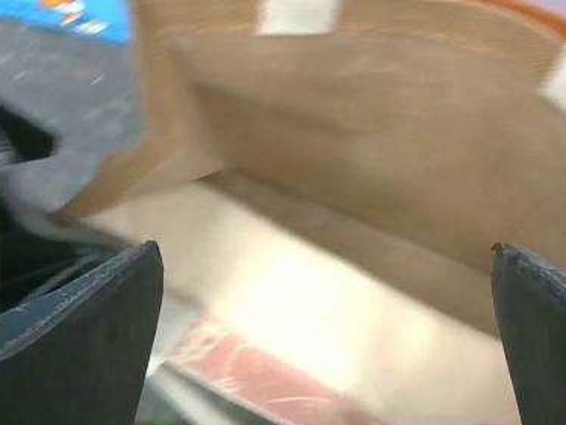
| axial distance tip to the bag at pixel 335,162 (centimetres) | 22.5 |
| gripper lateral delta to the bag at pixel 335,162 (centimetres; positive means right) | +0.5 |
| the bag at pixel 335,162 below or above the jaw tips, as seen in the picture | above |
